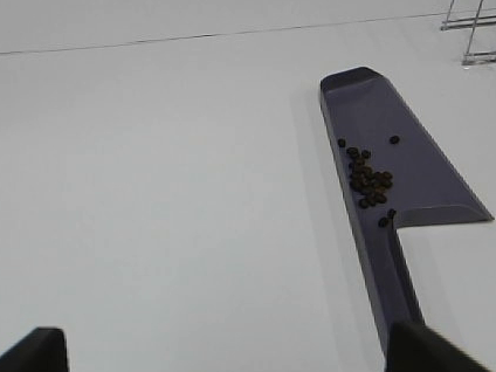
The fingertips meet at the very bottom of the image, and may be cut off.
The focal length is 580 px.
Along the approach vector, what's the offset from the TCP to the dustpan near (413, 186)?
~381 millimeters
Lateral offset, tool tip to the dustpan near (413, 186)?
173 millimeters to the right
